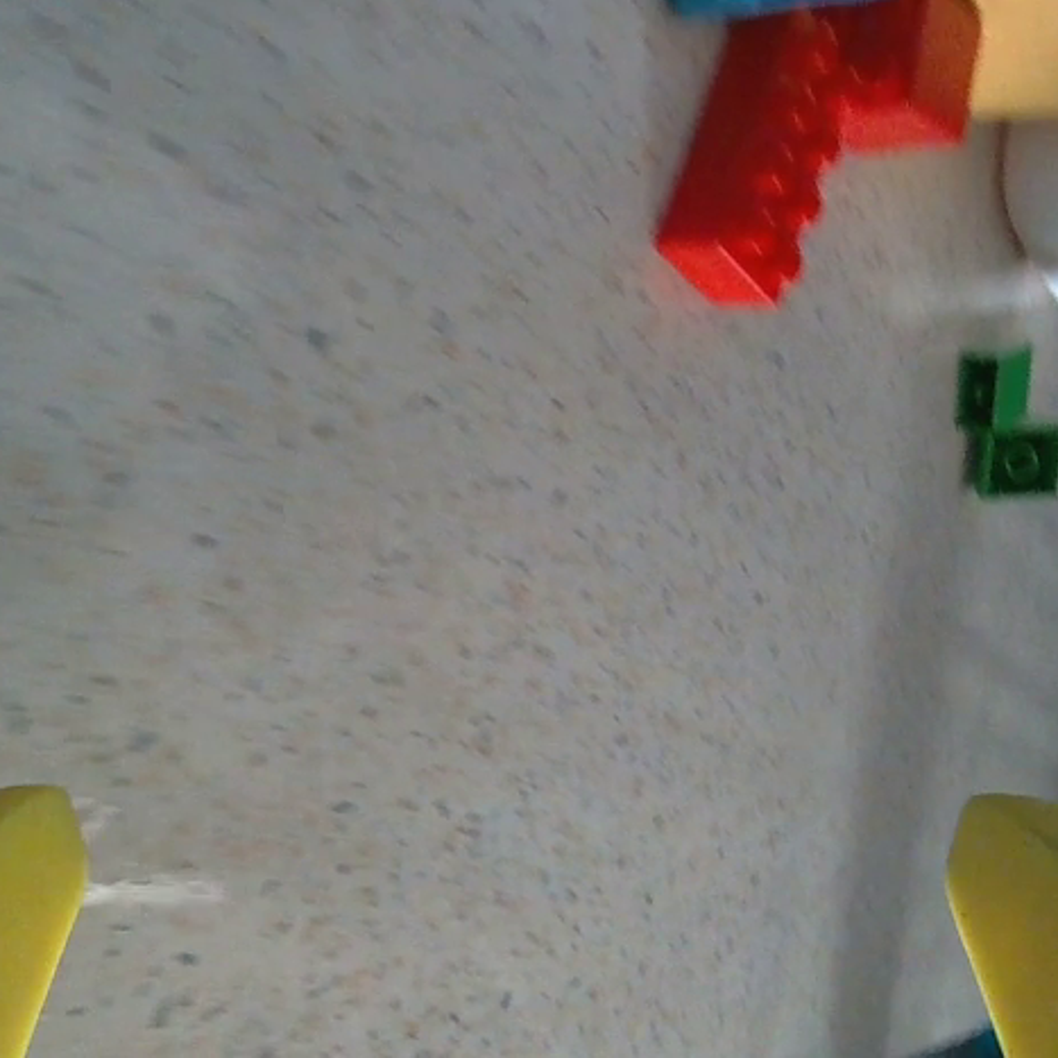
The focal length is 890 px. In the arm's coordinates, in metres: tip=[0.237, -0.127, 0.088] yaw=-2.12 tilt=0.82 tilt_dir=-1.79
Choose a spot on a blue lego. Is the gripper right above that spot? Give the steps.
Blue lego: pixel (710, 3)
Where the gripper would land: (182, 640)
Error right in the picture ≈ 0.120 m
Error up in the picture ≈ 0.119 m
Picture right, in the arm's axes = (cos(yaw), sin(yaw)) = (cos(-2.12), sin(-2.12)) = (-0.522, -0.853)
Picture up, in the arm's axes = (-sin(yaw), cos(yaw)) = (0.853, -0.522)
Move = error right * picture right + error up * picture up = 0.120 * (-0.522, -0.853) + 0.119 * (0.853, -0.522) = (0.039, -0.164) m
Target = tip + move = (0.237, -0.127) + (0.039, -0.164) = (0.276, -0.291) m
Distance to move = sqrt(0.039^2 + (-0.164)^2) = 0.169 m
Lined up (within 0.02 m)? 0.169 >= 0.02, so no
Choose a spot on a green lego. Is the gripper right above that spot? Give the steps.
Green lego: pixel (991, 377)
Where the gripper would land: (182, 640)
Error right in the picture ≈ 0.332 m
Error up in the picture ≈ 0.028 m
Picture right, in the arm's axes = (cos(yaw), sin(yaw)) = (cos(-2.12), sin(-2.12)) = (-0.522, -0.853)
Picture up, in the arm's axes = (-sin(yaw), cos(yaw)) = (0.853, -0.522)
Move = error right * picture right + error up * picture up = 0.332 * (-0.522, -0.853) + 0.028 * (0.853, -0.522) = (-0.149, -0.298) m
Target = tip + move = (0.237, -0.127) + (-0.149, -0.298) = (0.088, -0.425) m
Distance to move = sqrt((-0.149)^2 + (-0.298)^2) = 0.333 m
Lined up (within 0.02 m)? 0.333 >= 0.02, so no
